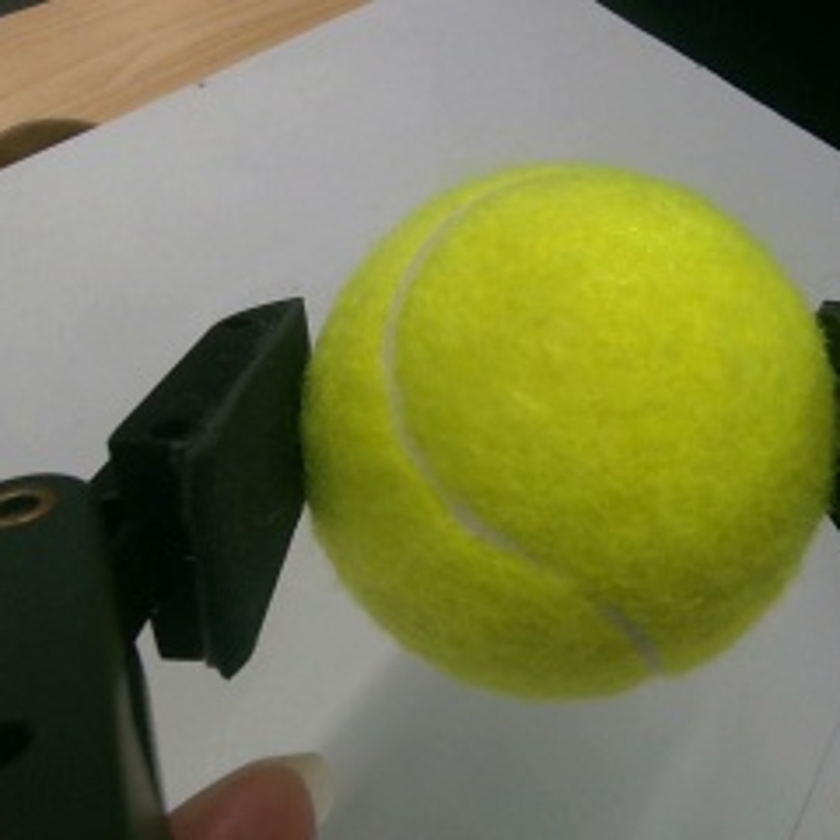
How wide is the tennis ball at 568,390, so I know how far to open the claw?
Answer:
Roughly 69 millimeters
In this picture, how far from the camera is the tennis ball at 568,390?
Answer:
Roughly 86 millimeters
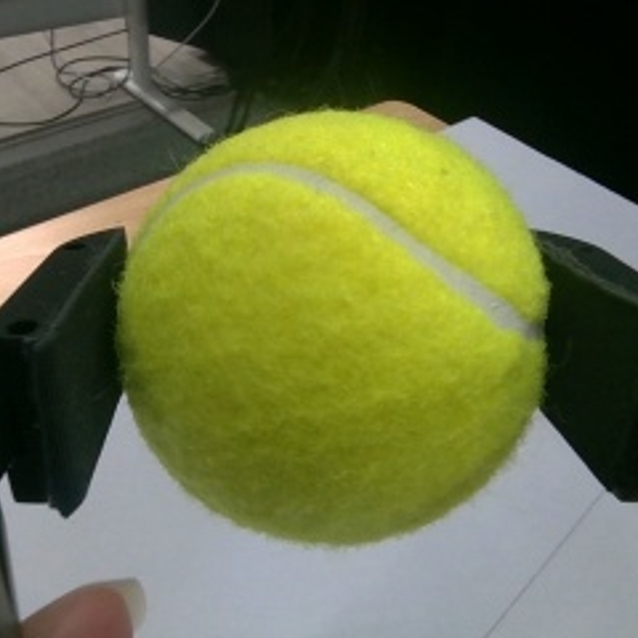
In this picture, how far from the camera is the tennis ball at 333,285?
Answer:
Roughly 77 millimeters
